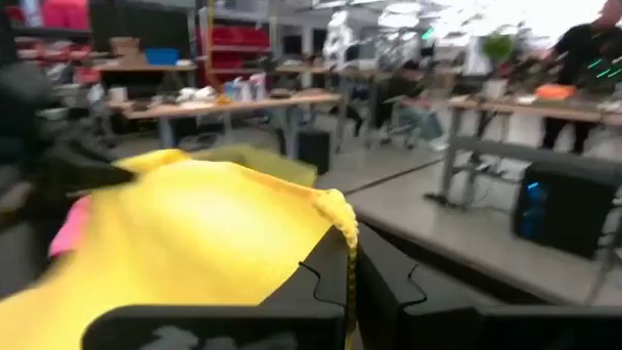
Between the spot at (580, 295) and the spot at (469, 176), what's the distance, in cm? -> 131.0 cm.
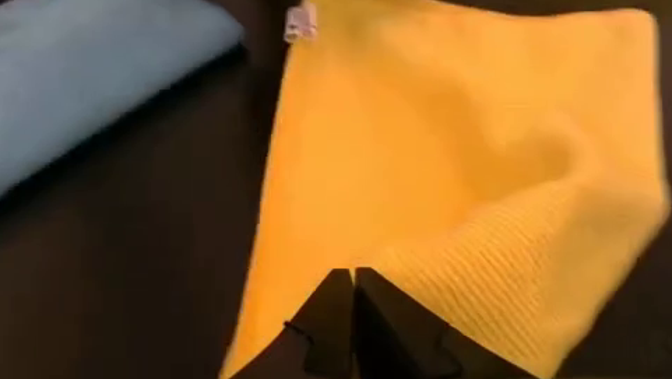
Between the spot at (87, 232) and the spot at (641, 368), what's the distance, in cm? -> 22.0 cm.
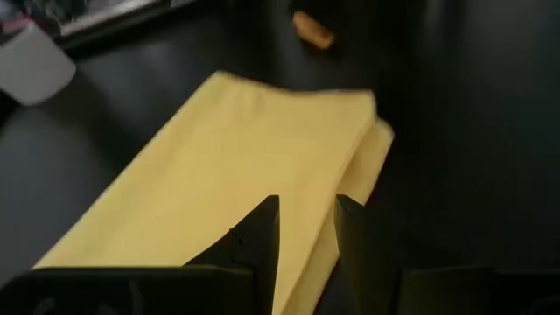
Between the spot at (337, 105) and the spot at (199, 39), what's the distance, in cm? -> 25.4 cm.
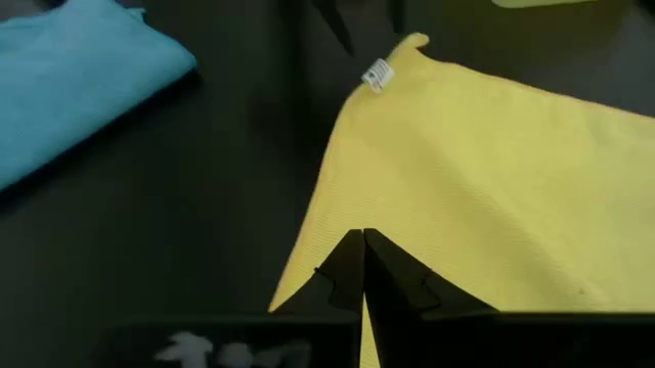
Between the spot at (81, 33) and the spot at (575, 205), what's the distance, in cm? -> 37.9 cm.
